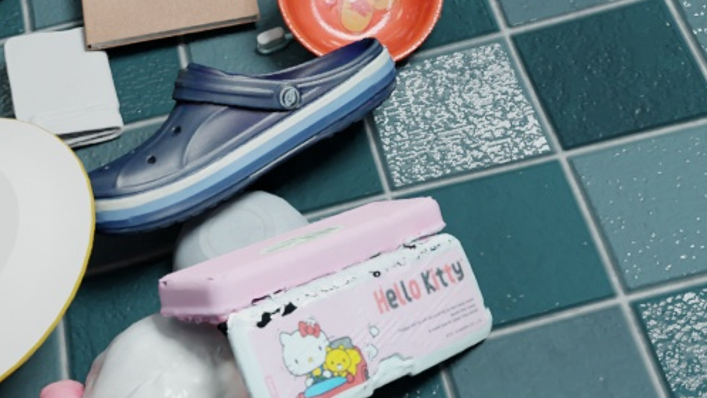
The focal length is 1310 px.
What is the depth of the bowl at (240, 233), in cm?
91.0
